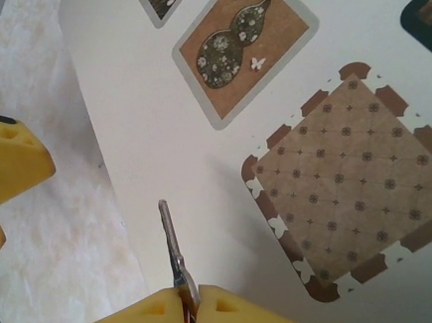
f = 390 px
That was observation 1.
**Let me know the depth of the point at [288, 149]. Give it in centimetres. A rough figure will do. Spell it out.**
ten centimetres

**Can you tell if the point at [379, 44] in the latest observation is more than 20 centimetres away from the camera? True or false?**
false

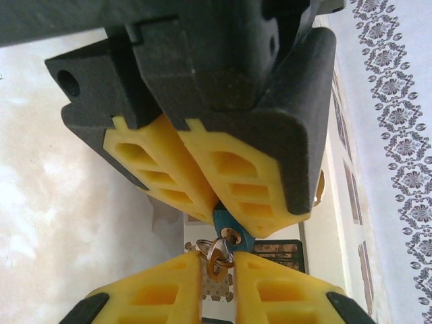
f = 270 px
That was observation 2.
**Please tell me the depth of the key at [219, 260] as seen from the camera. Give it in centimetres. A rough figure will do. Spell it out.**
nine centimetres

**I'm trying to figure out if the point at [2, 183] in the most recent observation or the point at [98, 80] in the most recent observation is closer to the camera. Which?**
the point at [98, 80] in the most recent observation

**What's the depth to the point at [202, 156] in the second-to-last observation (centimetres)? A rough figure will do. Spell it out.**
eleven centimetres

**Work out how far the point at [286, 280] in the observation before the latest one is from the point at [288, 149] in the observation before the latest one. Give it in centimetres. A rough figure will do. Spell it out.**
three centimetres

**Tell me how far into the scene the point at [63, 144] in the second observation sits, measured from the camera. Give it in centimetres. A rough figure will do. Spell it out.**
seventeen centimetres

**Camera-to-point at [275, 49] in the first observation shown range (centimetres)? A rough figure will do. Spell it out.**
ten centimetres

